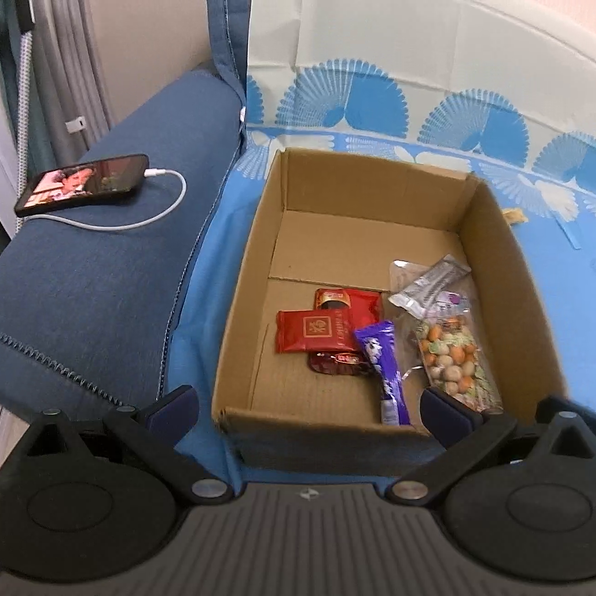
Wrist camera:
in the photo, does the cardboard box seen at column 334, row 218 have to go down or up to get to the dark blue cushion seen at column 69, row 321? Down
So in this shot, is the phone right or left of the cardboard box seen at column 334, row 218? Left
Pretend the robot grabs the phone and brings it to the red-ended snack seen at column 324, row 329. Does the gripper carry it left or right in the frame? Right
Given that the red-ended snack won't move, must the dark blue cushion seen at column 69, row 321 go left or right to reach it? Right
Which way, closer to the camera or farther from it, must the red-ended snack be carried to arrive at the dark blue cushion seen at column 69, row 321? Closer
